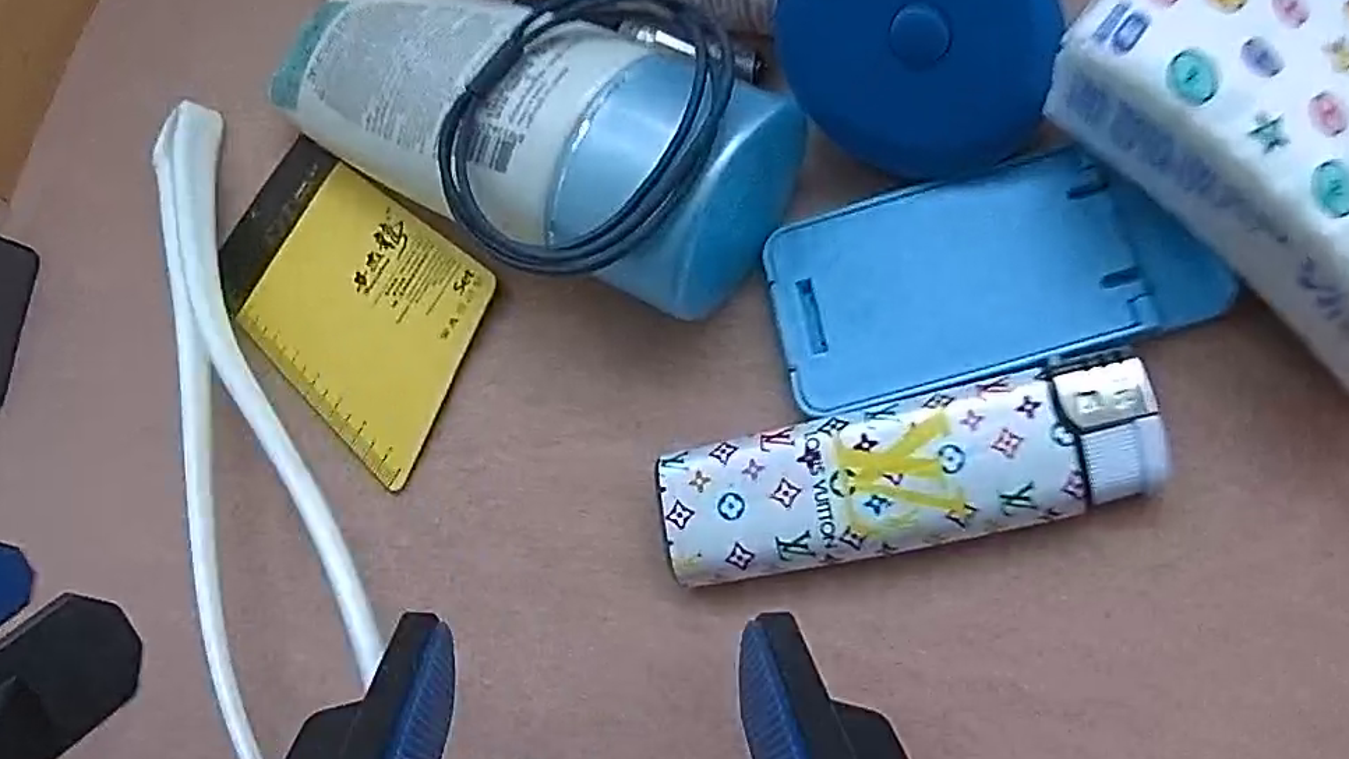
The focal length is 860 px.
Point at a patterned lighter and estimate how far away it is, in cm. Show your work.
Position in the image: (908, 480)
Opposite edges: (896, 403), (928, 551)
Size in pixels = √((928 − 896)² + (551 − 403)²) = 151 px
Actual size ≈ 2.3 cm
Depth = focal length × actual size / size in pixels = 860 × 2.3 / 151 = 13.1 cm
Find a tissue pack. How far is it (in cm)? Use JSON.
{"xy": [1299, 145], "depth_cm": 8.1}
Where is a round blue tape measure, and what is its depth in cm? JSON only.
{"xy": [925, 34], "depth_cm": 11.9}
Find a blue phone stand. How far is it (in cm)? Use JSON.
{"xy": [981, 283], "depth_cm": 12.6}
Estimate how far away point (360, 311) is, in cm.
19.1
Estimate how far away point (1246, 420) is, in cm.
10.8
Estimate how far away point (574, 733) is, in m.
0.149
